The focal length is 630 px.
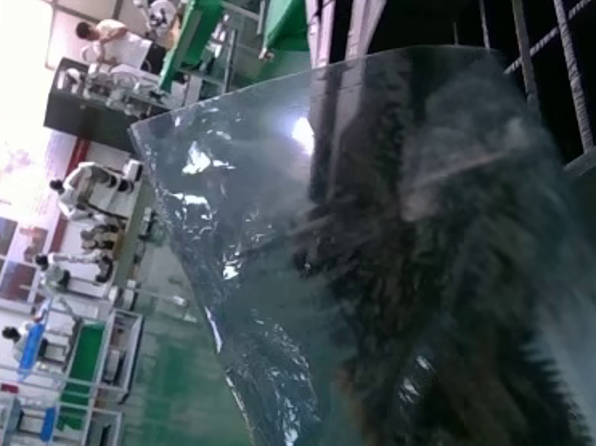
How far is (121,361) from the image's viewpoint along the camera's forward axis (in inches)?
246.96

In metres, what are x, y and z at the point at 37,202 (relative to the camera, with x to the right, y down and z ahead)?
(-3.383, -0.261, 7.989)

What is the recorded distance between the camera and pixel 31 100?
8389 millimetres

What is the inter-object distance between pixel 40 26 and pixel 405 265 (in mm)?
9245

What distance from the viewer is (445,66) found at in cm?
23.8

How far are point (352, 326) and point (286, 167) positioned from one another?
0.210 ft

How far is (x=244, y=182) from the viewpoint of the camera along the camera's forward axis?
0.753ft

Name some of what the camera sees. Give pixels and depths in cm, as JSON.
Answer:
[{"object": "bag", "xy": [436, 352], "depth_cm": 19.9}]

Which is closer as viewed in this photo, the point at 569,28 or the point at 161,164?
the point at 161,164

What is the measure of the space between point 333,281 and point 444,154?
0.060 m

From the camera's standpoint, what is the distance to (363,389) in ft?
0.651

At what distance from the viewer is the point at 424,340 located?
20.1cm

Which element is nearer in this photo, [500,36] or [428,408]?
[428,408]

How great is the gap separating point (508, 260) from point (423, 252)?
0.028 m

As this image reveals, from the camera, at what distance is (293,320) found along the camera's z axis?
0.679 ft

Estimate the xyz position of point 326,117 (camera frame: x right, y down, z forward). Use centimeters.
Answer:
(1.0, -3.8, 23.0)

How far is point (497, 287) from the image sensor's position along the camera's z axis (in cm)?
20.9
